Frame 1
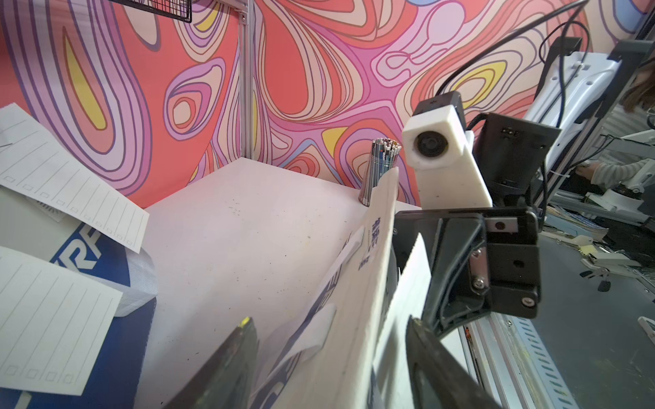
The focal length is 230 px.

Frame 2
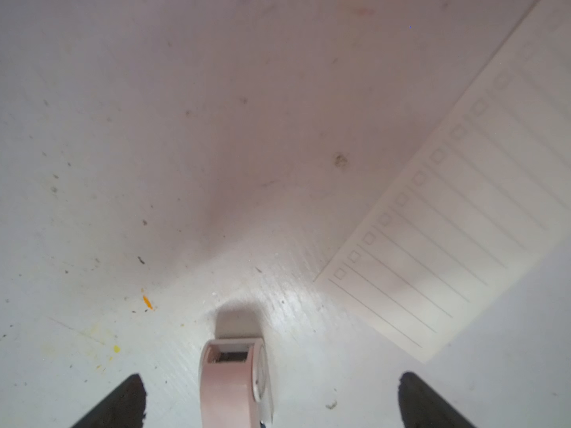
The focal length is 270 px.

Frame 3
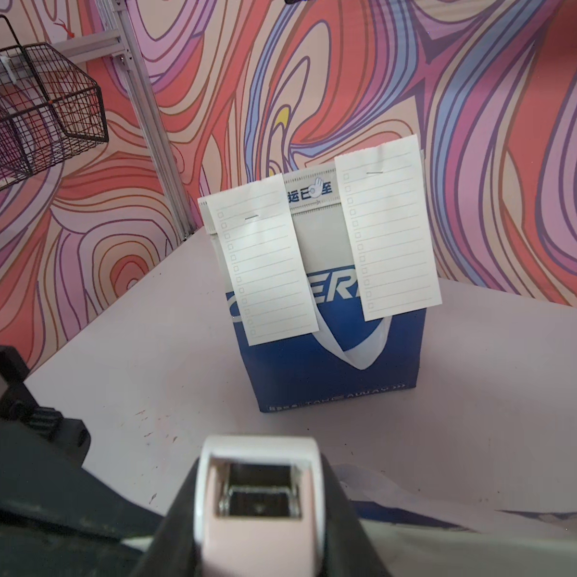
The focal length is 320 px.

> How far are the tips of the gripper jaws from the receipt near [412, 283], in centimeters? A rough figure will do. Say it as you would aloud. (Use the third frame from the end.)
five centimetres
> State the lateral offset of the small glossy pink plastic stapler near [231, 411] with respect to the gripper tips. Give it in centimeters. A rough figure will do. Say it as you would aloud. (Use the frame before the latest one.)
two centimetres left
